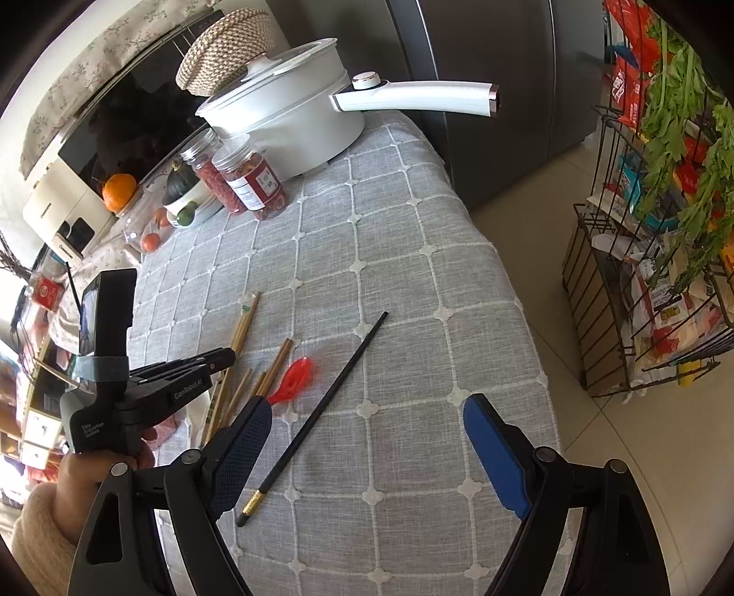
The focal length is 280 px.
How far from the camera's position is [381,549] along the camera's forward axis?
161 millimetres

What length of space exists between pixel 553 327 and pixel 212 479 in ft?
1.918

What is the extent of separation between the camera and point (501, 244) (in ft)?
1.897

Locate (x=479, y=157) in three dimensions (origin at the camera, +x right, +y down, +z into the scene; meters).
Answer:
(0.229, -0.343, 0.485)

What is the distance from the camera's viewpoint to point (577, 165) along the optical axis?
612mm

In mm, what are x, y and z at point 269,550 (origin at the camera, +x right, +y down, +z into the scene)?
(-90, 205, 181)

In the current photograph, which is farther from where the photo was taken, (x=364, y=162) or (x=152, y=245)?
(x=152, y=245)

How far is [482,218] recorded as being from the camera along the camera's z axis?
61.8cm

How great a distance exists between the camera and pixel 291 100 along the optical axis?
26.1 centimetres

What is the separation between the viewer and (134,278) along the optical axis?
0.135 m

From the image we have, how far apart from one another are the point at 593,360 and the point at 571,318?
0.477ft

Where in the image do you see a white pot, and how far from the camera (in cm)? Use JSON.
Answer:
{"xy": [293, 105], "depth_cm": 26.8}

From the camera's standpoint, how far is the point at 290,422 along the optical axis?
9.13 inches

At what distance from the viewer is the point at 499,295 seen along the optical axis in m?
0.223

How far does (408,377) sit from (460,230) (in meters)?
0.153

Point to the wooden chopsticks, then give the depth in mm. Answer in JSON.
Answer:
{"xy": [238, 334], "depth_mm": 285}

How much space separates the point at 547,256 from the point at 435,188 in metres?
0.407

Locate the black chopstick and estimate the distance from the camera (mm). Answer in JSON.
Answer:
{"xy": [316, 415], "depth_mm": 226}

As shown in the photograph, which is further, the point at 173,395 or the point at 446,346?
the point at 446,346

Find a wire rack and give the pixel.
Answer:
(642, 275)

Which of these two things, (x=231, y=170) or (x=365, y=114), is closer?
(x=231, y=170)
